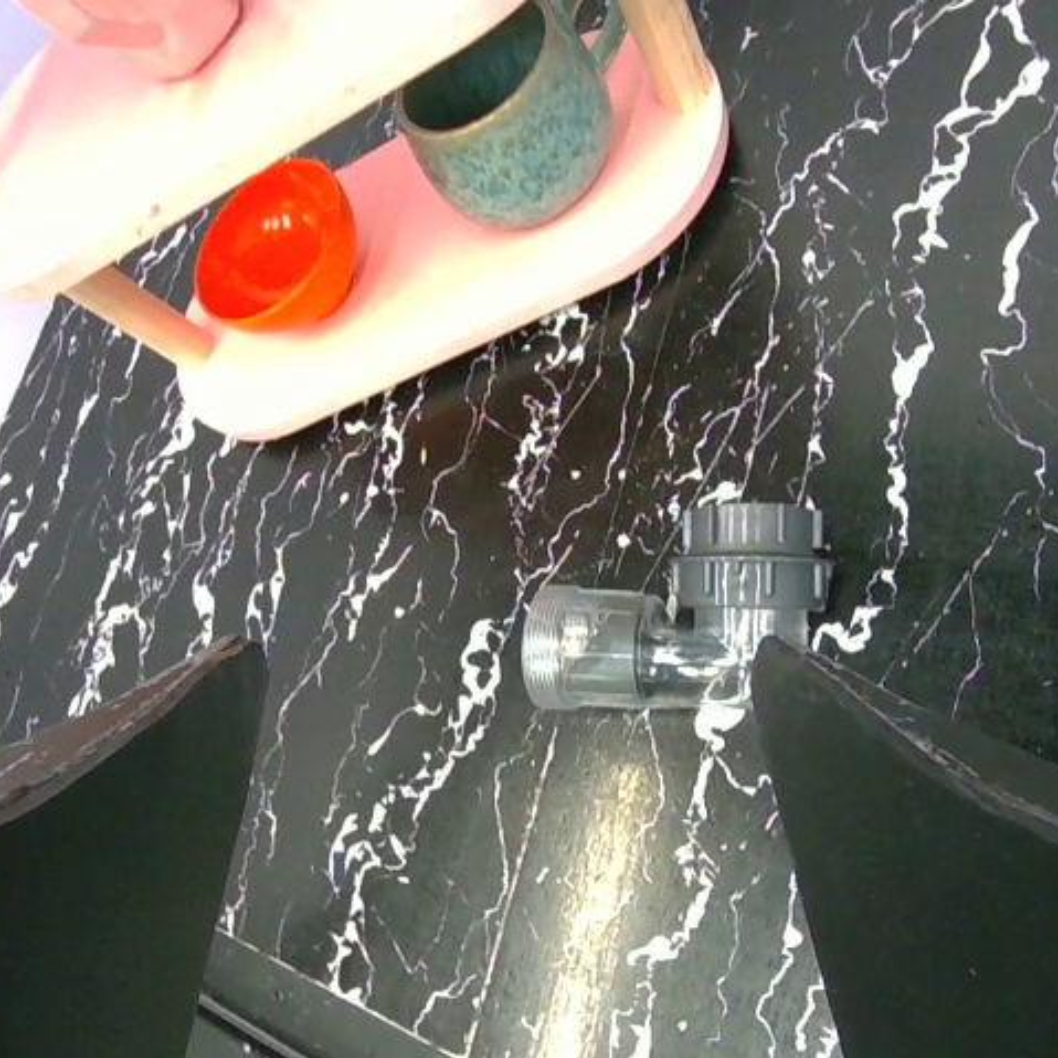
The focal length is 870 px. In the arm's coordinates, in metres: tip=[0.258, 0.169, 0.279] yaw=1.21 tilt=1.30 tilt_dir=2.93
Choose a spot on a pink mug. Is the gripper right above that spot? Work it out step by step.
Pink mug: at (166, 38)
Spot straight below the gripper: (806, 795)
Gap right in the picture ≈ -0.180 m
Gap up in the picture ≈ 0.302 m
Picture right, in the arm's axes = (cos(yaw), sin(yaw)) = (cos(1.21), sin(1.21)) = (0.353, 0.936)
Picture up, in the arm's axes = (-sin(yaw), cos(yaw)) = (-0.936, 0.353)
Move = gap right × picture right + gap up × picture up = -0.180 × (0.353, 0.936) + 0.302 × (-0.936, 0.353) = (-0.346, -0.062) m
New position = tip + move = (0.258, 0.169) + (-0.346, -0.062) = (-0.088, 0.107) m
Length of the move = √((-0.346)² + (-0.062)²) = 0.352 m
Lined up (within 0.02 m)? 0.352 ≥ 0.02, so no
